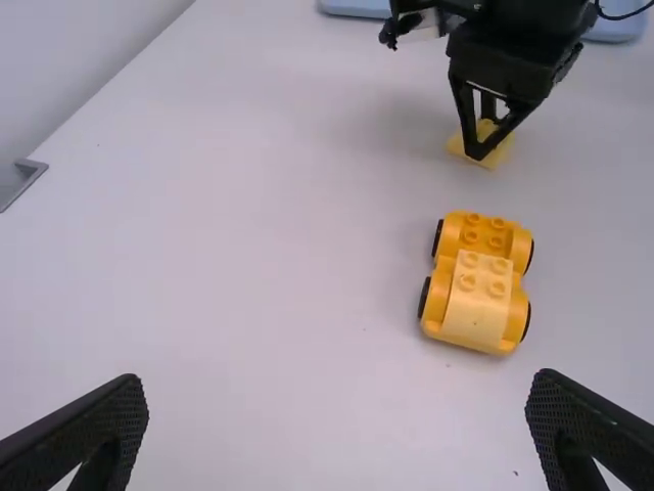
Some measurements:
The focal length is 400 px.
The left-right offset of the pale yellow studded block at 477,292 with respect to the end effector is 8 cm right.
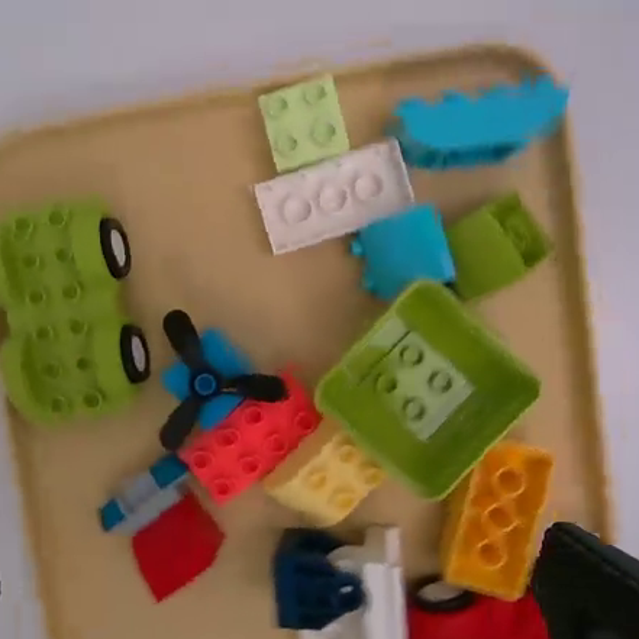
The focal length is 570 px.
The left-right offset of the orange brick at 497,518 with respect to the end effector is 10 cm right.
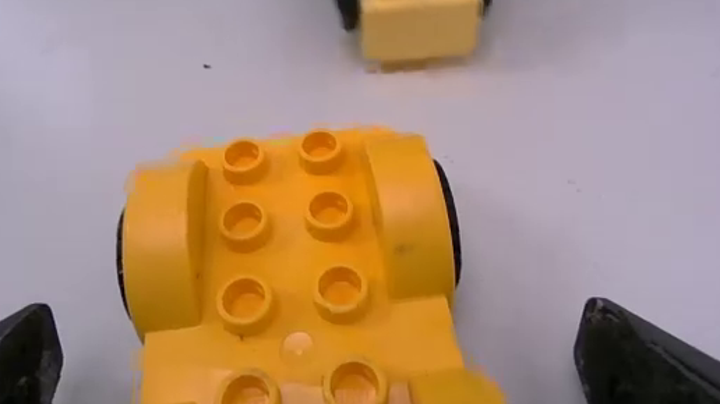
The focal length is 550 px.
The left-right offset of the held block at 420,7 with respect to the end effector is 3 cm right.
